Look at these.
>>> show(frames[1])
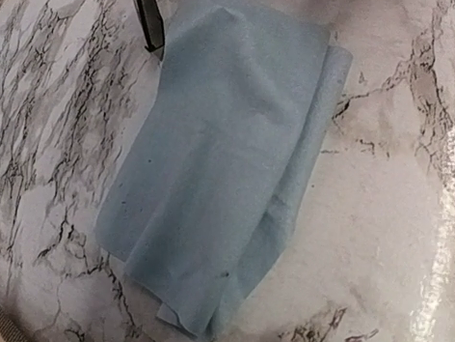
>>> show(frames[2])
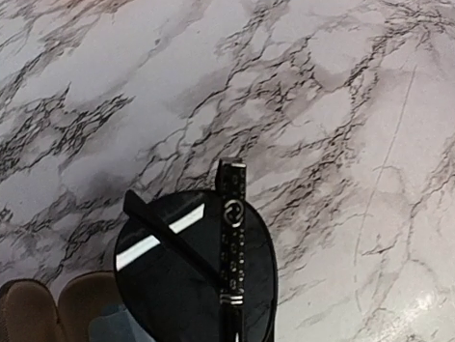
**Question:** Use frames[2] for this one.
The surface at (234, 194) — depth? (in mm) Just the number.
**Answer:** 99

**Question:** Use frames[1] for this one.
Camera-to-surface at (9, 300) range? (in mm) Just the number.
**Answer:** 142

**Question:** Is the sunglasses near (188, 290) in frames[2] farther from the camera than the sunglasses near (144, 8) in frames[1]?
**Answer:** No

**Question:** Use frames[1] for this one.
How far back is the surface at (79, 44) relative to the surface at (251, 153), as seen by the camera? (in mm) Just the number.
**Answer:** 60

